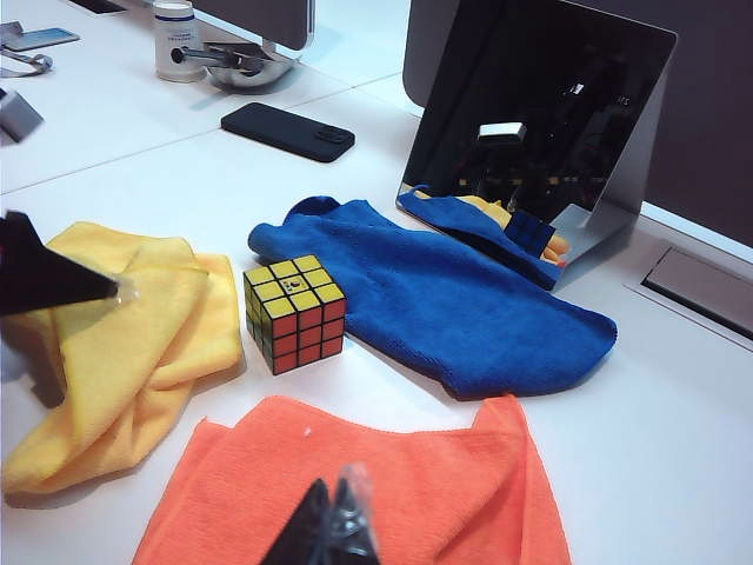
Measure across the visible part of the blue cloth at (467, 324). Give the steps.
Physical span ~ 28.4 cm
Edge pixels: (277, 227), (578, 381)
Apparent span = sqrt((578 - 277)**2 + (381 - 227)**2) = 338 px
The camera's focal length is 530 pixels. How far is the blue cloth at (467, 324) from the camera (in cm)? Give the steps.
Distance = focal length * physical span / apparent span = 530 * 28.4 / 338 = 44.5 cm
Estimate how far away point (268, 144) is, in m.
0.662
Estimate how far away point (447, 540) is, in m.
0.273
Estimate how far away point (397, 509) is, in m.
0.293
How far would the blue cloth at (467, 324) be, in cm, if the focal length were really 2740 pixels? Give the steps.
Distance = focal length * physical span / apparent span = 2740 * 28.4 / 338 = 230.2 cm
